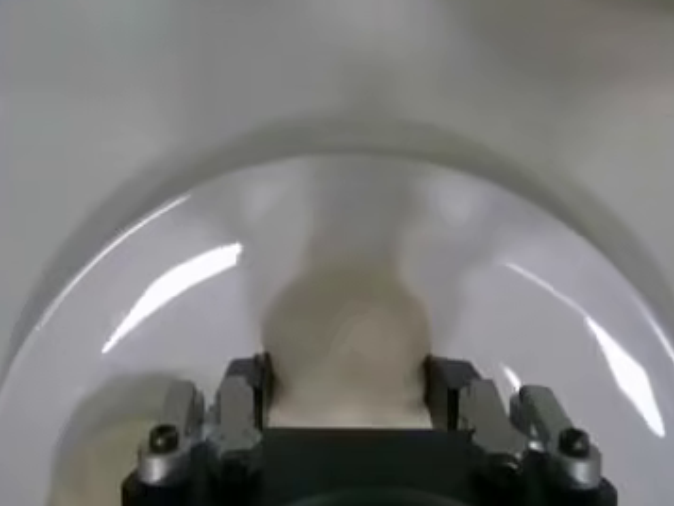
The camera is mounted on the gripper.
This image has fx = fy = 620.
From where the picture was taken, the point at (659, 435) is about 276 millimetres away.
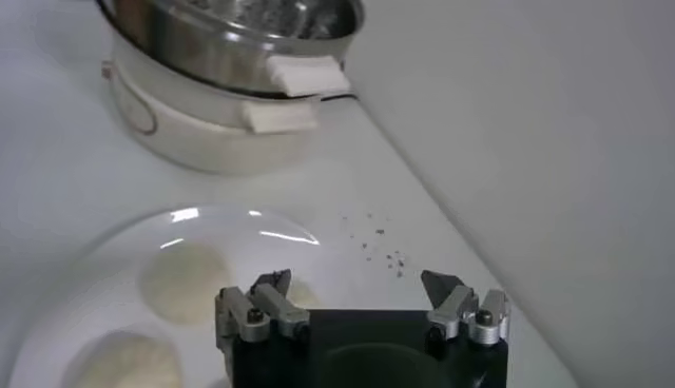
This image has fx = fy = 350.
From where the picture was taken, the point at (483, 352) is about 140 millimetres away.
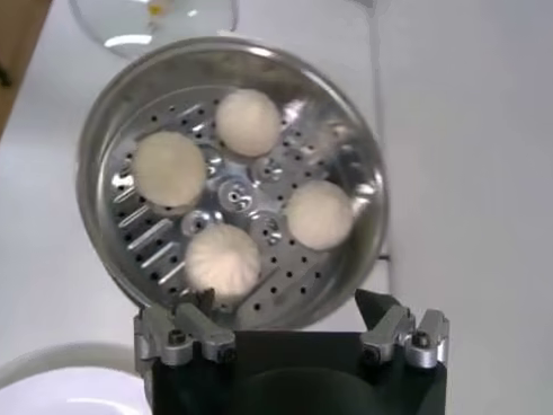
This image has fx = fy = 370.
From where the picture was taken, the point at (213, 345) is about 146 millimetres away.
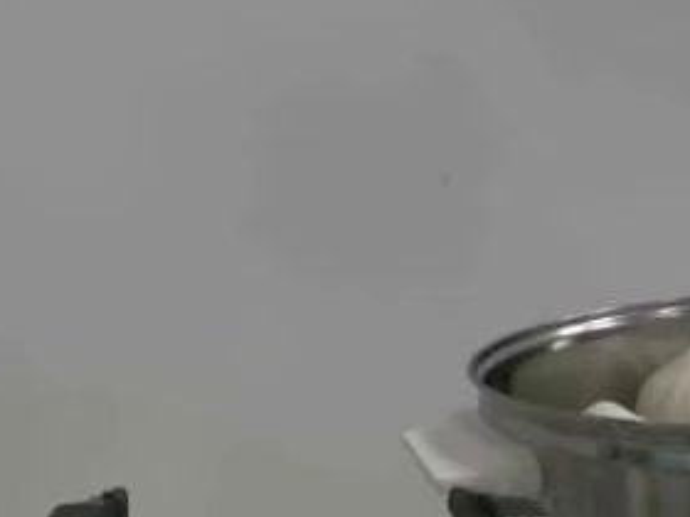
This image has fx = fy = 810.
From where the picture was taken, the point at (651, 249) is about 682 millimetres away.
